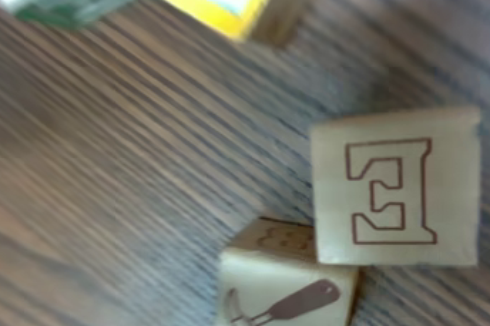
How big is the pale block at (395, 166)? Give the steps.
True size ≈ 2.9 cm
Edge pixels: (395, 113), (395, 264)
Size in pixels = 264 - 113 = 151 px
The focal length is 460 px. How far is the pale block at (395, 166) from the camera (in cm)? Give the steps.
Distance = focal length · true size / size in pixels = 460 · 2.9 / 151 = 8.8 cm
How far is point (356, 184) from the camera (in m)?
0.091
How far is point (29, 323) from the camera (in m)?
0.180
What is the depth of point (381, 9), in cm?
10.7
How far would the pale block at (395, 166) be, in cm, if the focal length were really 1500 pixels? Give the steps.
Distance = focal length · true size / size in pixels = 1500 · 2.9 / 151 = 28.8 cm
